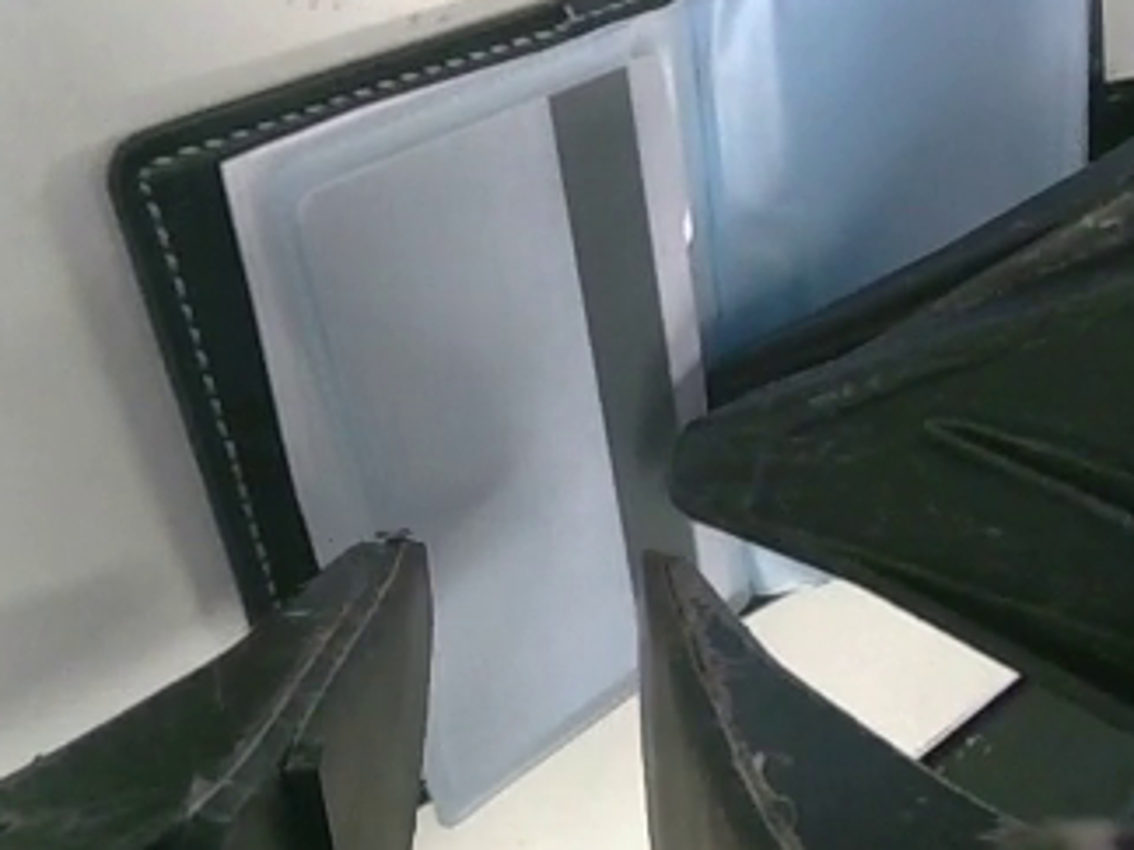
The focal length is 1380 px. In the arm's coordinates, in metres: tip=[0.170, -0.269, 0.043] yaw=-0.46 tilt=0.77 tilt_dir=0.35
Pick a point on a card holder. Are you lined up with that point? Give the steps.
Card holder: pixel (442, 271)
Spot straight below the gripper: (411, 477)
Offset right in the picture ≈ 0.006 m
Offset up in the picture ≈ 0.025 m
Picture right, in the arm's axes = (cos(yaw), sin(yaw)) = (cos(-0.46), sin(-0.46)) = (0.896, -0.444)
Picture up, in the arm's axes = (-sin(yaw), cos(yaw)) = (0.444, 0.896)
Move = offset right · picture right + offset up · picture up = 0.006 · (0.896, -0.444) + 0.025 · (0.444, 0.896) = (0.016, 0.020) m
New position = tip + move = (0.170, -0.269) + (0.016, 0.020) = (0.186, -0.249) m
Length of the move = √(0.016² + 0.020²) = 0.026 m
Lined up (within 0.02 m)? 0.026 ≥ 0.02, so no
